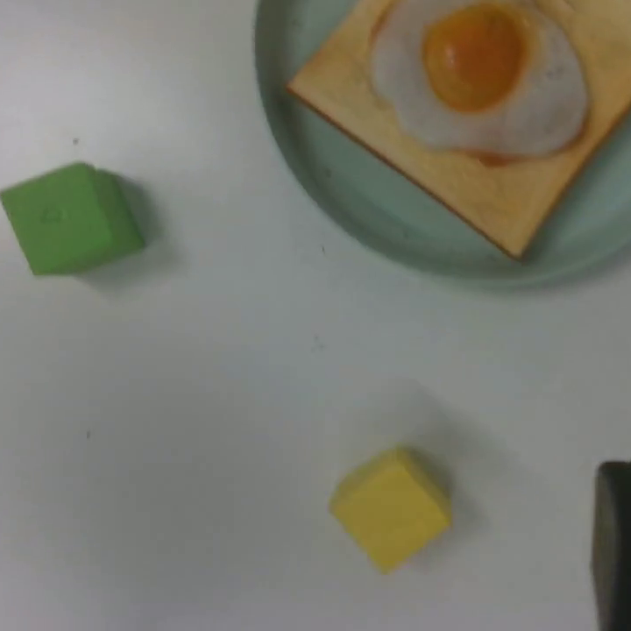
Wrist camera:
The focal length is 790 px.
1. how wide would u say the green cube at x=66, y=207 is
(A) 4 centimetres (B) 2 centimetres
(A) 4 centimetres
